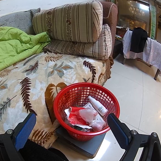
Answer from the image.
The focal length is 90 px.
- What's the depth of the white spray bottle at (97, 105) in this frame, in inches? Answer in JSON.
- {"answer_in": 12.2}
- Now determine: the shiny tiled floor at (143, 103) or the dark flat box at (87, 144), which is farther from the camera? Answer in JSON.
- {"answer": "shiny tiled floor"}
- What distance separates the red wrapper at (77, 117) from the camera, in inches? Answer in JSON.
- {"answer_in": 10.7}
- The spot at (77, 18) — depth, in inches? Answer in JSON.
- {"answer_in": 19.0}
- how far is the dark flat box at (87, 144) from the red wrapper at (77, 117) in real life
[inches] Answer in JSON.
- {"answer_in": 6.2}
